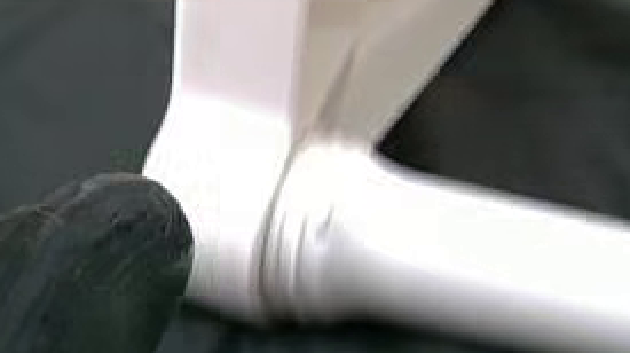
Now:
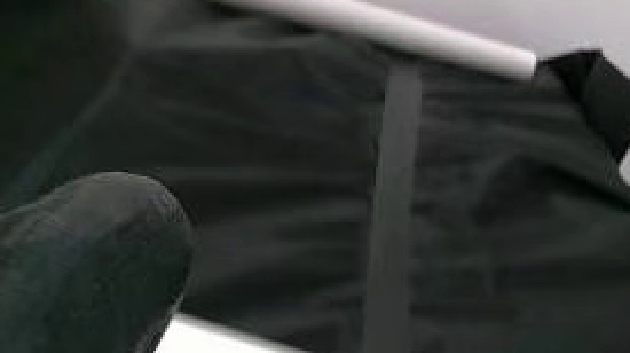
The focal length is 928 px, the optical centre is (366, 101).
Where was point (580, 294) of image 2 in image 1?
out of view
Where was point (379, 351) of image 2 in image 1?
out of view
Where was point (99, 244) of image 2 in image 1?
on the gripper
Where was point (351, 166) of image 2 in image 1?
out of view
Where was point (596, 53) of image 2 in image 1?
out of view
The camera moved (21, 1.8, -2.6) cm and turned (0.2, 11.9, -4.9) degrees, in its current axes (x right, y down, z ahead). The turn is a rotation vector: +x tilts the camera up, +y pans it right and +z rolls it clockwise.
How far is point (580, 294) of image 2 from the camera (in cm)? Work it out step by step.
Match in image 1: out of view, so can't triangulate
Depth by eye ~ 37.1 cm
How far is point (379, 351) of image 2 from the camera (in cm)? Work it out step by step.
Match in image 1: out of view, so can't triangulate
Depth by eye ~ 30.0 cm
